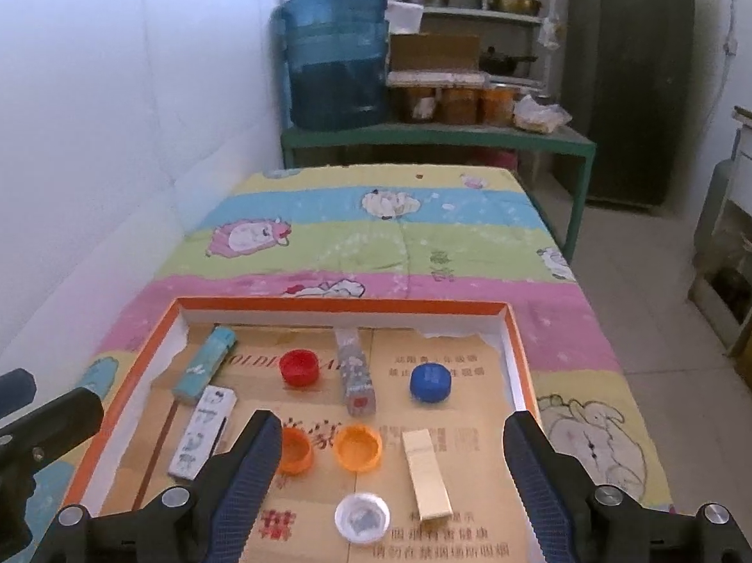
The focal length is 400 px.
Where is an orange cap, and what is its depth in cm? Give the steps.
Pixel: (358, 444)
Edges: (334, 448), (382, 448)
Size in the image = 382 - 334 = 48 px
Actual size ≈ 3.1 cm
Depth = focal length × actual size / size in the image = 400 × 3.1 / 48 = 25.8 cm
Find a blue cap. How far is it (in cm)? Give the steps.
Pixel: (429, 381)
Edges: (410, 382), (451, 382)
Size in the image = 451 - 410 = 41 px
Actual size ≈ 2.9 cm
Depth = focal length × actual size / size in the image = 400 × 2.9 / 41 = 28.3 cm
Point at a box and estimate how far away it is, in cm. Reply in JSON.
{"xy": [411, 52], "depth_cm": 88.7}
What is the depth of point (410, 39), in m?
0.87
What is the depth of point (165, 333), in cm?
30.8
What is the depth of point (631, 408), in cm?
26.7
